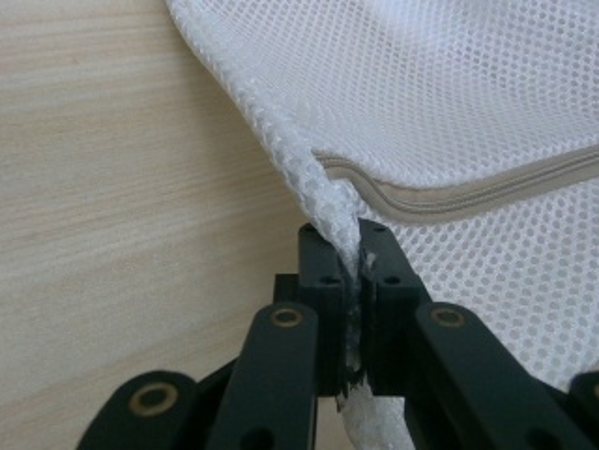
Find the beige zipper and give the pixel.
510,173
